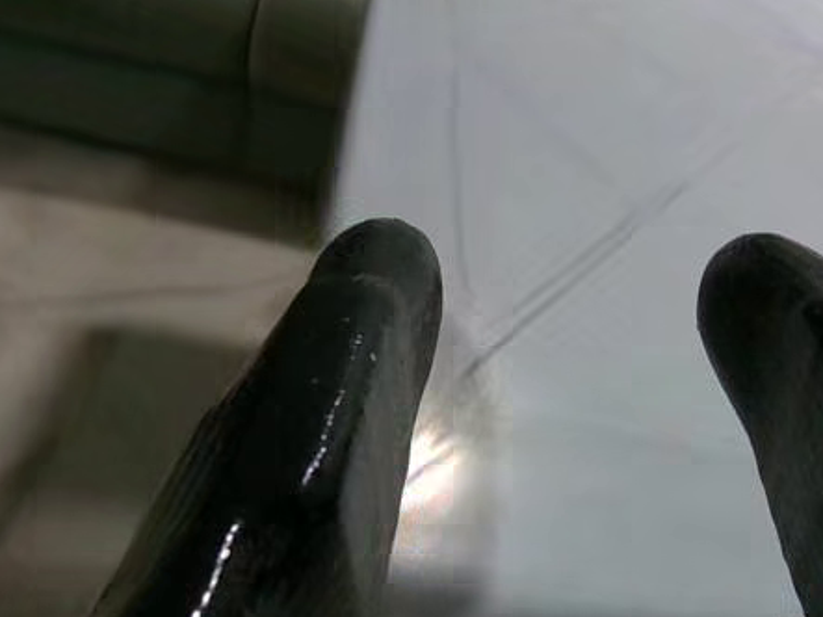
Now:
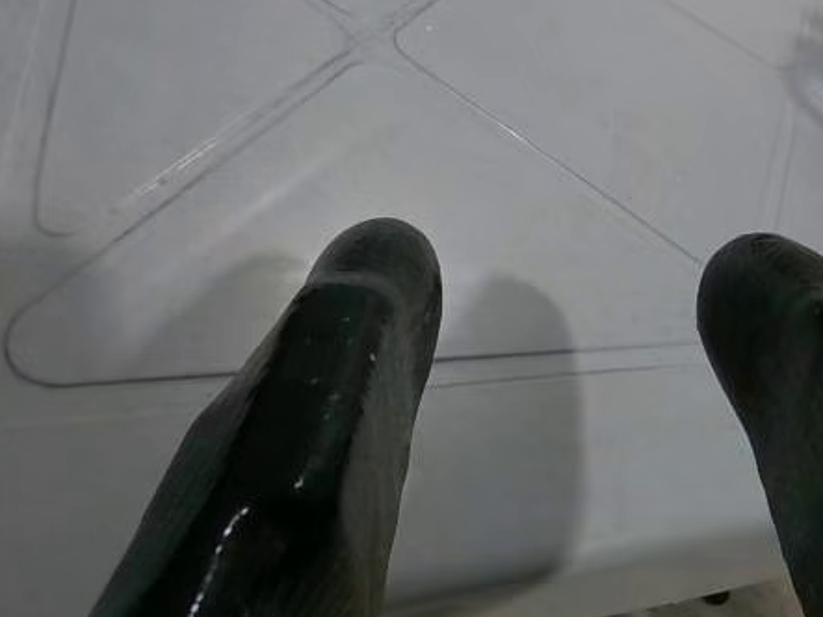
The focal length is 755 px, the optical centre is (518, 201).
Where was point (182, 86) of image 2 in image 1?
[538, 227]
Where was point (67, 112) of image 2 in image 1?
[474, 235]
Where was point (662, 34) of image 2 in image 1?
out of view
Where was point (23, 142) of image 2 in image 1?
[455, 251]
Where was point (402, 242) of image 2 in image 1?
on the gripper
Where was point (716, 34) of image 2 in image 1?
out of view
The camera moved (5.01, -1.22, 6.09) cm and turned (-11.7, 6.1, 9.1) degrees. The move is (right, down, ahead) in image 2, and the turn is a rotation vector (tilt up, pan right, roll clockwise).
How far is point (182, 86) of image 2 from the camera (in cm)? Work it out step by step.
Same point in image 1: (538, 227)
Lens distortion: small
With the camera's turn undone = (538, 227) rotated by (11.7, -6.1, -9.1) degrees = (449, 75)
Disparity in x = 449 - 182 = 267 px
Pixels from centre = 449 - 518 = -69 px
Depth = (focal length · move right - pixels from centre · move ahead) / disparity = (755 · 5.01 - (-69) · 6.09) / 267 = (3782.55 - (-420.21)) / 267 = 4202.76 / 267 = 15.7 cm
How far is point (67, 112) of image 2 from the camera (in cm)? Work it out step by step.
Same point in image 1: (474, 235)
Lens distortion: small
With the camera's turn undone = (474, 235) rotated by (11.7, -6.1, -9.1) degrees = (385, 93)
Disparity in x = 385 - 67 = 318 px
Pixels from centre = 385 - 518 = -133 px
Depth = (focal length · move right - pixels from centre · move ahead) / disparity = (755 · 5.01 - (-133) · 6.09) / 318 = (3782.55 - (-809.97)) / 318 = 4592.52 / 318 = 14.4 cm
